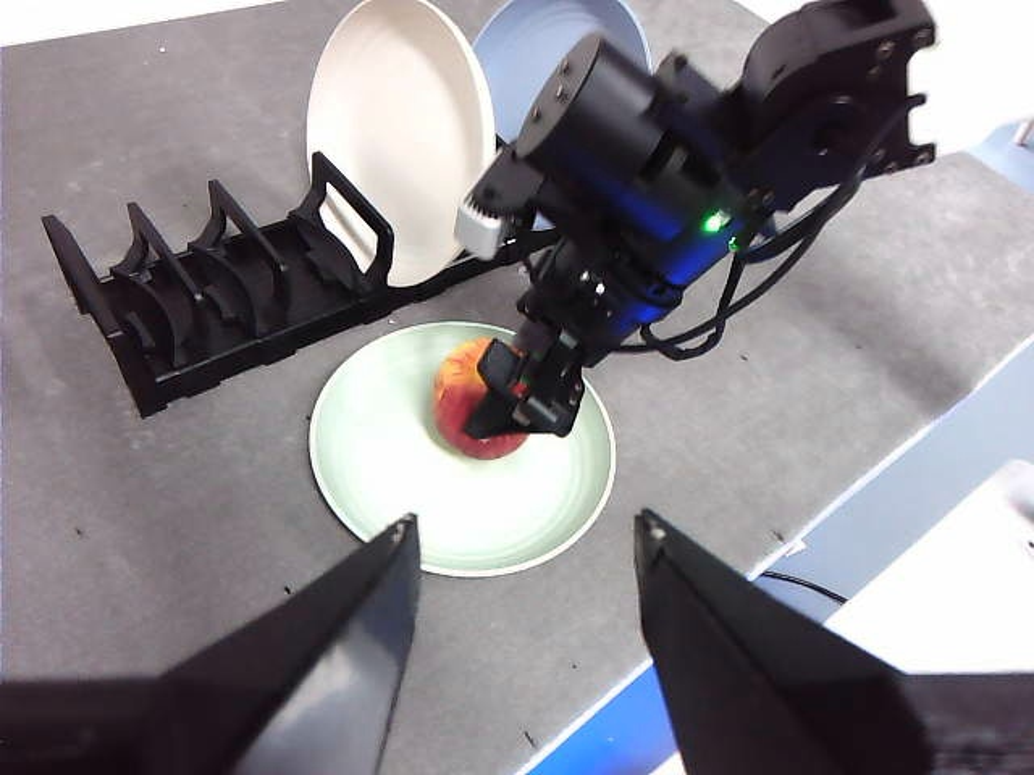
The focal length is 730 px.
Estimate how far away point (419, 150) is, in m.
0.54
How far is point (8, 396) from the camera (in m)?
0.48
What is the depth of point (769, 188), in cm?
33.5
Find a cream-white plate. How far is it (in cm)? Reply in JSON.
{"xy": [399, 100], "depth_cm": 54.7}
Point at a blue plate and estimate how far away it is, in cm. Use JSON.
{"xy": [522, 44], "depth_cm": 62.8}
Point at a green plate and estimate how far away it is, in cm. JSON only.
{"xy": [496, 517], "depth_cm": 47.8}
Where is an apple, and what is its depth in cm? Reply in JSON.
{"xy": [461, 388], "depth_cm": 45.1}
